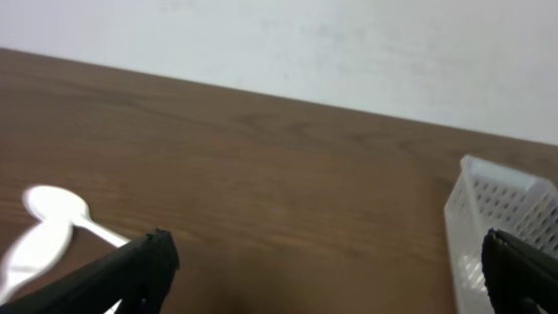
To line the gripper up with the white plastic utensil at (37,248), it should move 261 millimeters left and 153 millimeters down.
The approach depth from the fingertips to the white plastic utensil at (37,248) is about 147 millimeters.
